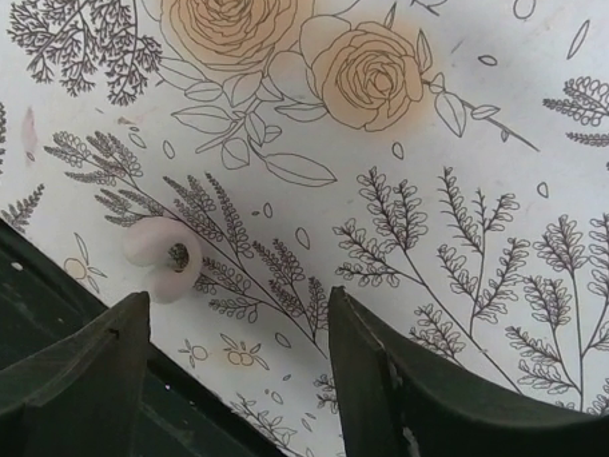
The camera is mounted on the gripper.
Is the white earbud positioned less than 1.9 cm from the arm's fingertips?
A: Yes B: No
B: No
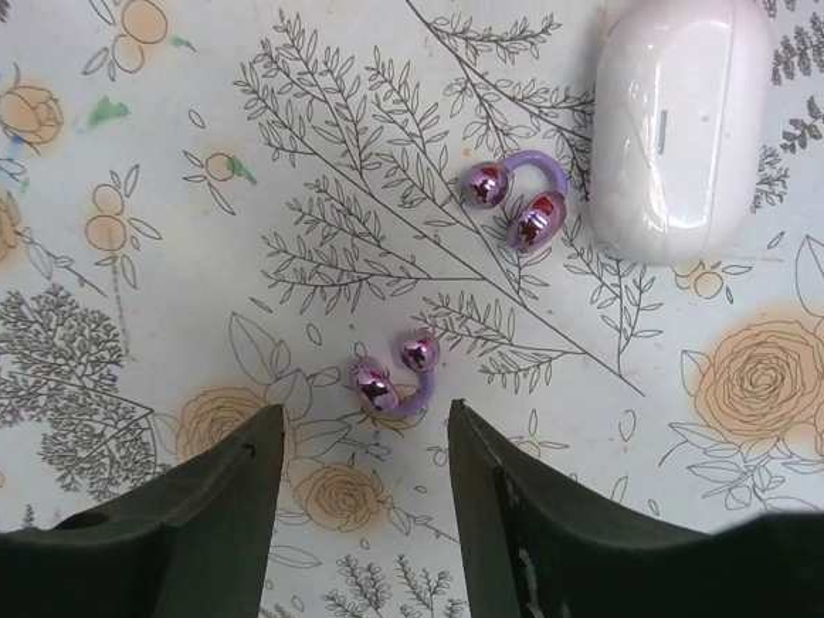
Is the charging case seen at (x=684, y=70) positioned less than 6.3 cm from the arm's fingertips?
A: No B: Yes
A: No
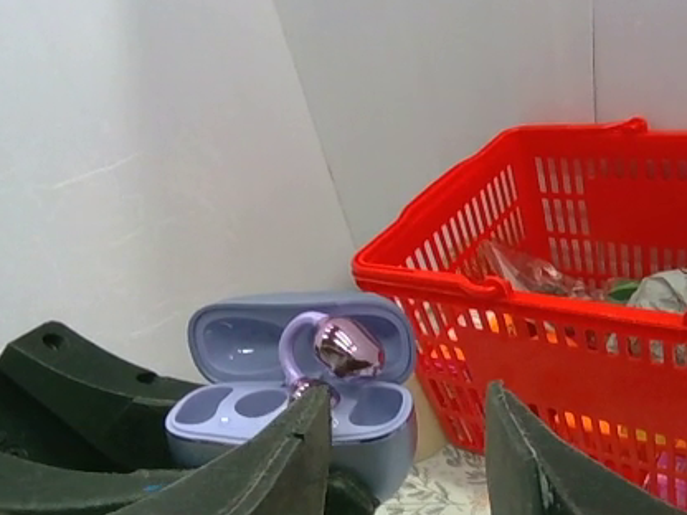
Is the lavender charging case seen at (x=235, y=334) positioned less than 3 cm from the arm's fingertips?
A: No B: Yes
A: No
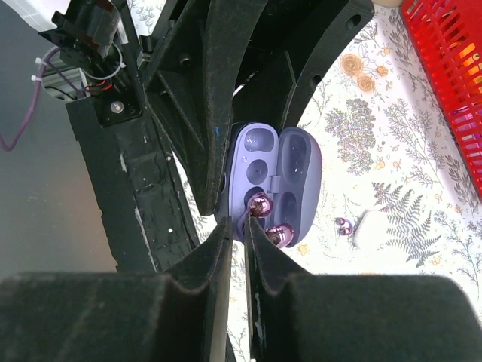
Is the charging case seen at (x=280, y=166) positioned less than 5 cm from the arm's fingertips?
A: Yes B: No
A: Yes
